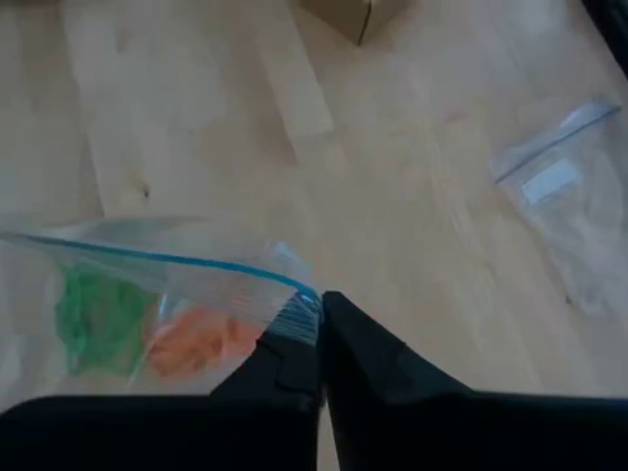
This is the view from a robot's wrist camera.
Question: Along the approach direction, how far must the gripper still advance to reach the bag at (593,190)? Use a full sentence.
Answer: The approach-axis offset between the TCP and the bag at (593,190) is 26.9 centimetres.

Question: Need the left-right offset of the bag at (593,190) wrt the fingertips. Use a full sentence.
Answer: The lateral move that lines the hand up with the bag at (593,190) is 26.9 centimetres right.

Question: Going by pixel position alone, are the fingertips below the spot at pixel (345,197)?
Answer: Yes.

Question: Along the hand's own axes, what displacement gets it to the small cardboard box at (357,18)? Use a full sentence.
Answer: Measured from the fingertips in the gripper's own frame, the small cardboard box at (357,18) lies 6.1 centimetres right, 10.5 centimetres up and 32.8 centimetres forward.

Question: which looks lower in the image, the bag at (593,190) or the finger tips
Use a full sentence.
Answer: In the image, the finger tips appear lower than the bag at (593,190).

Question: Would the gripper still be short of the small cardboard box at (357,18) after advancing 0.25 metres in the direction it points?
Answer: Yes

